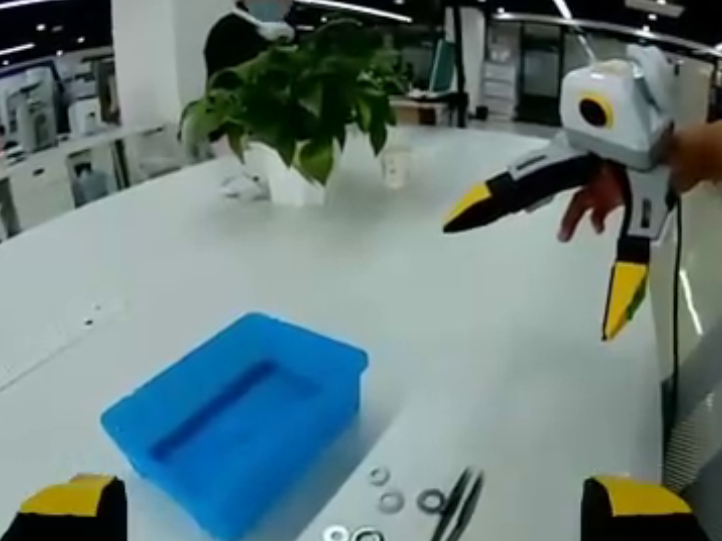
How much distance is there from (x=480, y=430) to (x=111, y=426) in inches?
10.56

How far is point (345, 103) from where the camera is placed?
0.66m

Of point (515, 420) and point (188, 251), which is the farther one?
point (188, 251)

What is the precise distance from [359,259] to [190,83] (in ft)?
9.83

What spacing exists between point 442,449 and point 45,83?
518.9 cm

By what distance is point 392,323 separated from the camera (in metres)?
0.44

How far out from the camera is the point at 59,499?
0.238 feet

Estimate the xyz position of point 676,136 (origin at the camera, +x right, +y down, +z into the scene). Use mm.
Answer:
(238, -105, 246)

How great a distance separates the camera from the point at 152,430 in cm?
27.4

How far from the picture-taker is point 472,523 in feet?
0.74

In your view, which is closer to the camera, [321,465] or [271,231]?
[321,465]

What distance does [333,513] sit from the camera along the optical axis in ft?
0.79

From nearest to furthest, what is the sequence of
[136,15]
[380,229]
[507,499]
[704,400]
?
[507,499], [704,400], [380,229], [136,15]

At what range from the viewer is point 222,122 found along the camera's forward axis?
2.189ft

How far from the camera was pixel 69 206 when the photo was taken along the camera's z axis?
215.3 cm

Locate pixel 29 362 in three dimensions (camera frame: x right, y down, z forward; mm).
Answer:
(-369, 97, 362)

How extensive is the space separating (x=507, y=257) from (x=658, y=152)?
34.8 cm
